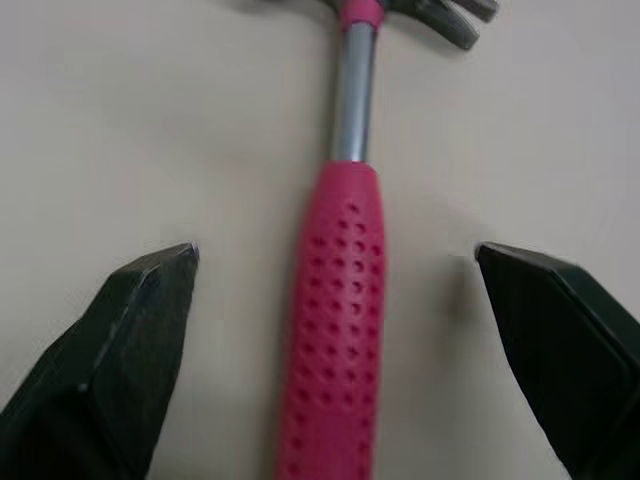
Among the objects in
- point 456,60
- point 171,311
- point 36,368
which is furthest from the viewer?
point 456,60

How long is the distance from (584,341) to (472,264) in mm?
50

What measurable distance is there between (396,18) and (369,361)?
11.5 centimetres

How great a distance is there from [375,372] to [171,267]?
5.0 cm

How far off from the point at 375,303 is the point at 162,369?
0.048m

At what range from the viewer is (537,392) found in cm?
7.4

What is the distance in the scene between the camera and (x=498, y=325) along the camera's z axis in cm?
8.7

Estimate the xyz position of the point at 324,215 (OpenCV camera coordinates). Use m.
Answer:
(0.001, -0.006, 0.097)

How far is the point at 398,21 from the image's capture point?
0.443ft

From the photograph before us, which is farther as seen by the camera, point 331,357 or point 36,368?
point 331,357

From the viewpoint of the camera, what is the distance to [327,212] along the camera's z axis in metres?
0.097

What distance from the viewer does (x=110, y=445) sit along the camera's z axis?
0.058 m

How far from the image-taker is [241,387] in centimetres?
9.8

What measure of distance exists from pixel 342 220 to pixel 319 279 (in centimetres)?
1.5

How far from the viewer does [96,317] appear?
6.1cm

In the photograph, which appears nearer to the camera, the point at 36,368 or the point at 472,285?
the point at 36,368

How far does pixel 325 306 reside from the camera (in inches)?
3.55

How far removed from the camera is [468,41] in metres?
0.129

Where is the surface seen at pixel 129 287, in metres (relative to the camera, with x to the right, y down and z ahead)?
(-0.032, 0.008, 0.066)

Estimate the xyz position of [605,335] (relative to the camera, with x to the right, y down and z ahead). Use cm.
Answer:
(4.2, 1.4, 5.8)

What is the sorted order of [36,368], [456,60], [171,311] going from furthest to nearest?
[456,60]
[171,311]
[36,368]

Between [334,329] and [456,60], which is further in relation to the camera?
[456,60]
